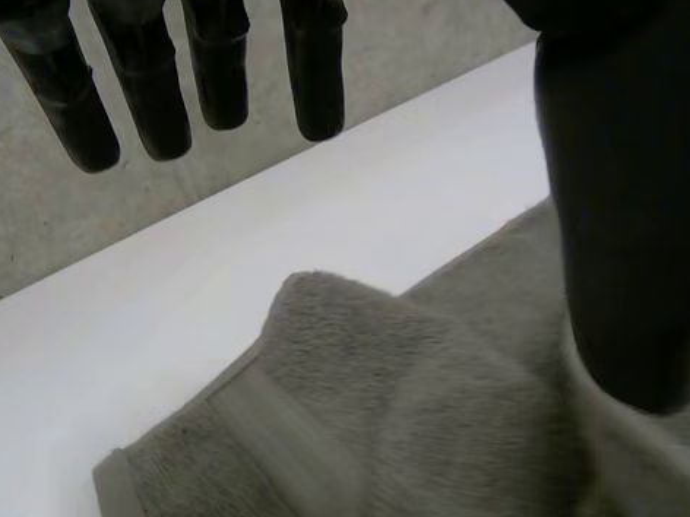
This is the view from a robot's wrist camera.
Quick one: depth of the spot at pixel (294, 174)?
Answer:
668 mm.
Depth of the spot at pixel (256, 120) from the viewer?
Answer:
693 mm.
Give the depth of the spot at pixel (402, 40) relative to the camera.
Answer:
800 mm.
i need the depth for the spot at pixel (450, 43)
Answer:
855 mm.
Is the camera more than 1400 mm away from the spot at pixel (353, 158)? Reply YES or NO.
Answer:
NO.
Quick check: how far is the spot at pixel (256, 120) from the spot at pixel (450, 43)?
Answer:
339 mm.
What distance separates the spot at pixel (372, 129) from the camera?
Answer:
748 mm.
